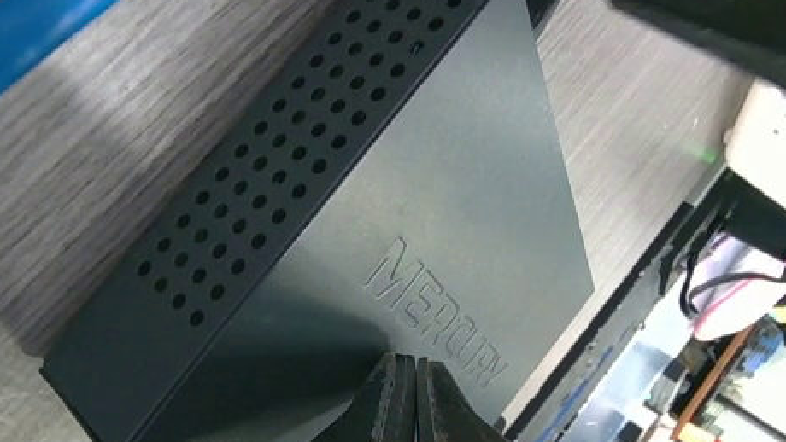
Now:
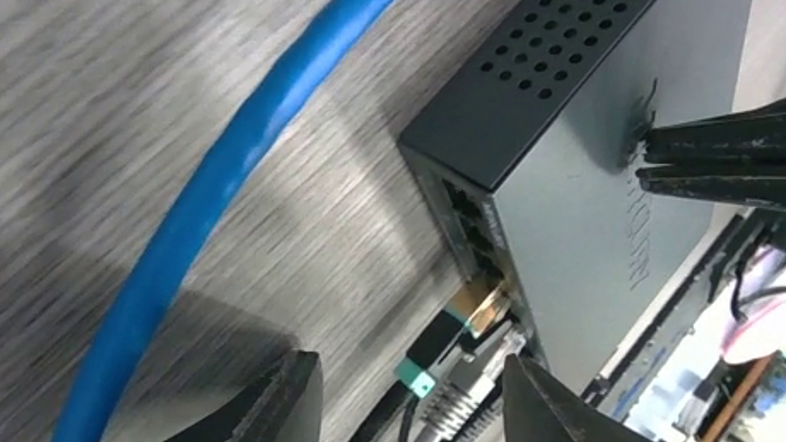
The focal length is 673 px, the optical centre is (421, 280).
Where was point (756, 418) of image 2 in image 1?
[745, 378]
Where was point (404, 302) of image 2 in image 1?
hidden
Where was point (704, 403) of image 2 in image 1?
[675, 382]
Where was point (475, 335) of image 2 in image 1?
hidden
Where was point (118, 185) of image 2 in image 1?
out of view
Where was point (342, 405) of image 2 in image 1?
out of view
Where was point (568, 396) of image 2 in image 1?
on the gripper
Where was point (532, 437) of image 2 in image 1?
on the gripper
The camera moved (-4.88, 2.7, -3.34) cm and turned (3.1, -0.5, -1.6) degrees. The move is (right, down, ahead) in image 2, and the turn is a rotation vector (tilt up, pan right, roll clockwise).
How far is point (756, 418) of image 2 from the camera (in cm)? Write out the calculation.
In image 1: (745, 378)
Lens distortion: small
Corrected for the turn = (745, 378) rotated by (-3.1, 0.5, 1.6) degrees = (752, 425)
Shift in y = 425 - 418 = 7 px, too small to triangulate
Estimated depth: about 383.6 cm
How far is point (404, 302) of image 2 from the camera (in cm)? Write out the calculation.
In image 1: hidden, so can't triangulate
Estimated depth: about 17.3 cm
